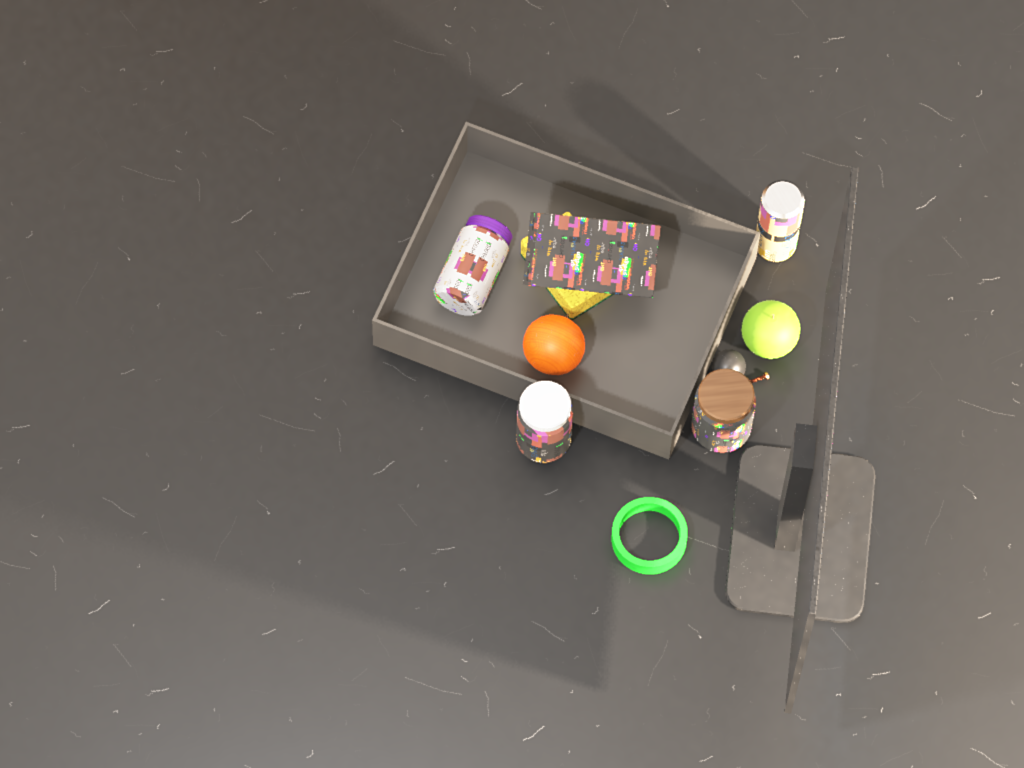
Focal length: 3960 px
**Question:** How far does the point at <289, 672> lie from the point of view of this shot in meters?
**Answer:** 4.80 m

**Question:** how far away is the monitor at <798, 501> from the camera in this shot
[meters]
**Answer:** 4.71 m

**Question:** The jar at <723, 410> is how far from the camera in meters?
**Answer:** 4.83 m

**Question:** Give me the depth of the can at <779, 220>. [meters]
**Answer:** 4.91 m

